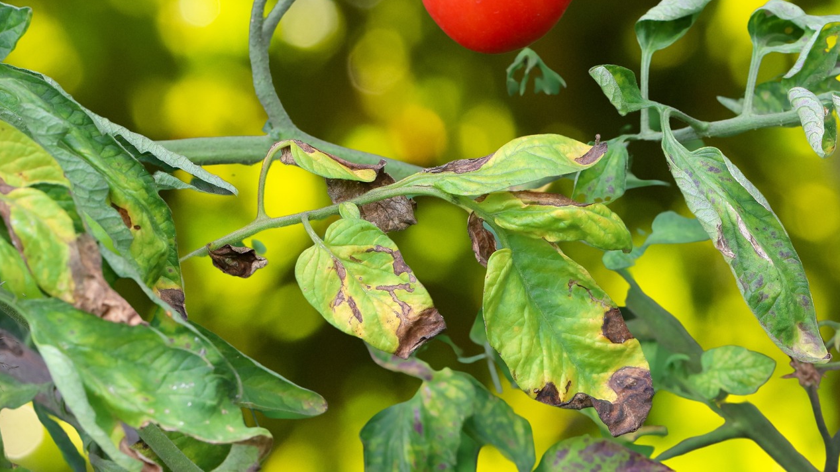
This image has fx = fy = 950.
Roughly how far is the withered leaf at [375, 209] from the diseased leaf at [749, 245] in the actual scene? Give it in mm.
117 millimeters.

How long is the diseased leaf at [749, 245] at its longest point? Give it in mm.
87 millimeters.

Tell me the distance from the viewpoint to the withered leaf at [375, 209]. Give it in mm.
310 millimeters.

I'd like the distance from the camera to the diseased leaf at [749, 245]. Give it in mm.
293 millimeters.

